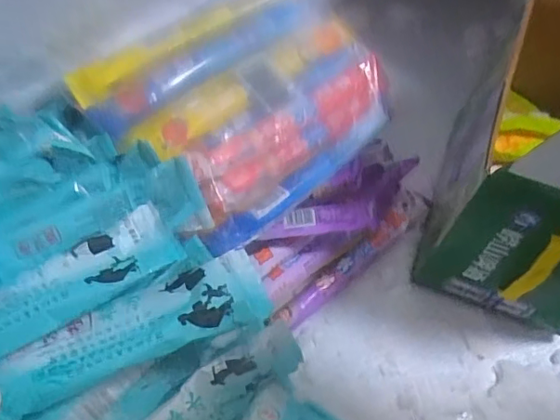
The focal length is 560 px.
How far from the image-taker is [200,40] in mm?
556

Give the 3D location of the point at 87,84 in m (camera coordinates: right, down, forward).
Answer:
(-0.174, -0.114, 0.505)

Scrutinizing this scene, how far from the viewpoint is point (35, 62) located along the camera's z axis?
0.480 metres

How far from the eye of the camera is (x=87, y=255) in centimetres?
38.9

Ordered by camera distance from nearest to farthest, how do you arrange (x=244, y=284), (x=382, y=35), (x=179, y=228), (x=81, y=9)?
(x=244, y=284)
(x=179, y=228)
(x=81, y=9)
(x=382, y=35)

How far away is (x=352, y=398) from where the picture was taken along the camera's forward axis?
0.567m

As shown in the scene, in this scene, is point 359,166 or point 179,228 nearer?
point 179,228

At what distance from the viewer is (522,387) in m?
0.590

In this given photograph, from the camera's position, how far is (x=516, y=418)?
22.22 inches

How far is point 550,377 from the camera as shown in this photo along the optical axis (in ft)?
1.975

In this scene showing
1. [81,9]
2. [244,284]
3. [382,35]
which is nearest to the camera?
[244,284]

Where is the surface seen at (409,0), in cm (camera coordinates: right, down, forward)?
(20.4, -33.3, 93.1)

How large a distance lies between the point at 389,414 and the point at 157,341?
30.6cm

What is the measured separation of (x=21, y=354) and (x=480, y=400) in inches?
17.42

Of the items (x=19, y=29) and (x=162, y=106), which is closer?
(x=19, y=29)

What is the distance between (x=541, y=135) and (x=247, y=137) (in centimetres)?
36.3

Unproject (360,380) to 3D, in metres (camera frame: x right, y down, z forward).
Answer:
(0.083, 0.176, 0.580)

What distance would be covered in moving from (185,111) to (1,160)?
16.3 centimetres

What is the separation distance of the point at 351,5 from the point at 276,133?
0.457 meters

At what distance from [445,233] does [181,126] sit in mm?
269

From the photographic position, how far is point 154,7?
0.580 metres

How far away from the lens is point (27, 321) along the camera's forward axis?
0.356 metres
